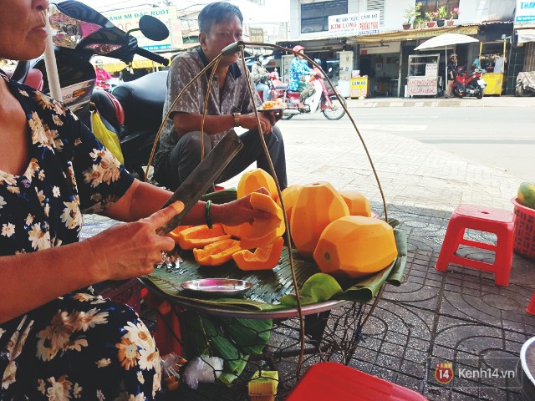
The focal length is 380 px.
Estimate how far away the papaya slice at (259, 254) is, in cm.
135.5
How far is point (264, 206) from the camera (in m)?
1.280
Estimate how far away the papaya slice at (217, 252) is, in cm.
141.7
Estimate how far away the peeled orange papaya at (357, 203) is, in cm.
157.0
